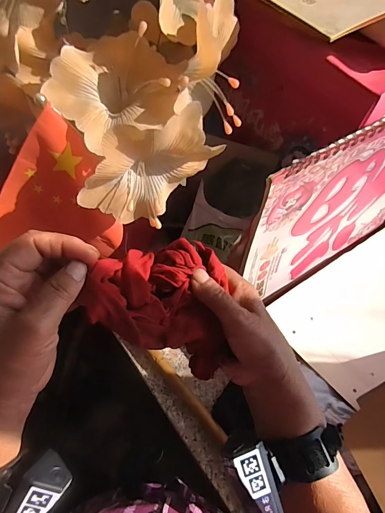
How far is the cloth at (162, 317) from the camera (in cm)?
28.7
